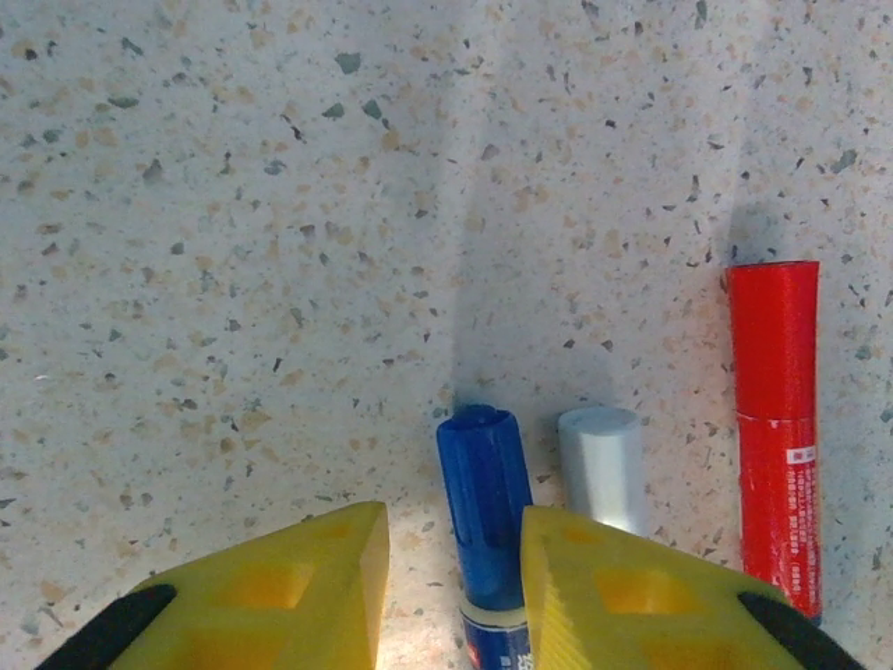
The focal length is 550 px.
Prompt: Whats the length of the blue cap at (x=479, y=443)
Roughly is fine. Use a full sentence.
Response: Tip to tip, the blue cap at (x=479, y=443) measures about 37 mm.

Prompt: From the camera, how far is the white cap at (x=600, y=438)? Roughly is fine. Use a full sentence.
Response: The photo places the white cap at (x=600, y=438) at a depth of 98 mm.

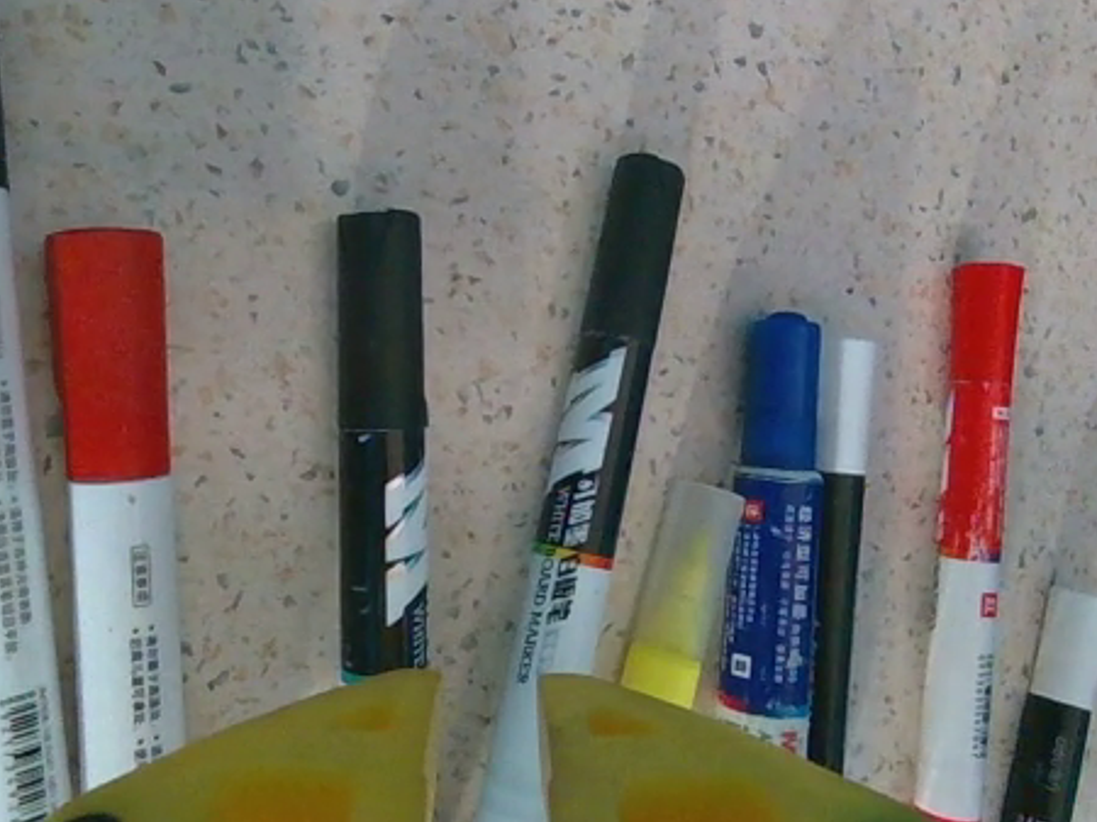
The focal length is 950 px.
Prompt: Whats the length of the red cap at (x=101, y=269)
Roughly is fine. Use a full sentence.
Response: Tip to tip, the red cap at (x=101, y=269) measures about 37 mm.

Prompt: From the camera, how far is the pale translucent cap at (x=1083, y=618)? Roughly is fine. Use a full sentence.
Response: The photo places the pale translucent cap at (x=1083, y=618) at a depth of 258 mm.

